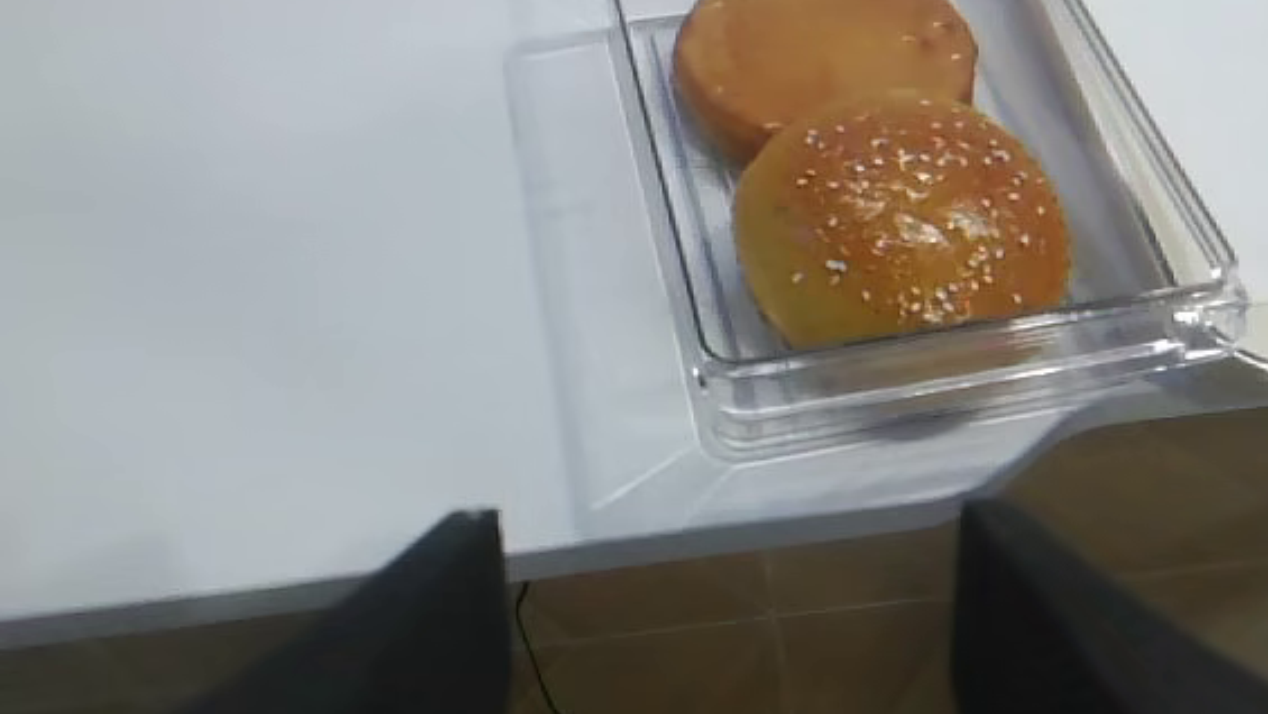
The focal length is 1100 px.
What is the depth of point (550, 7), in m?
0.40
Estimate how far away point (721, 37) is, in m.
0.36
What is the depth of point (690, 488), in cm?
29.1
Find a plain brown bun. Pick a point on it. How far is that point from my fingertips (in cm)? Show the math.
Where the fingertips would meet: at (731, 624), depth ~ 12.1 cm
Plain brown bun: at (791, 39), depth ~ 35.5 cm
Forward = object depth - fingertip depth = 35.5 - 12.1 = 23.4 cm
Right of the fingertips ~ 2.1 cm
Down from the fingertips ~ -13.5 cm
Total distance = sqrt(forward**2 + right**2 + down**2) = sqrt(23.4**2 + 2.1**2 + (-13.5)**2) = 27.1 cm
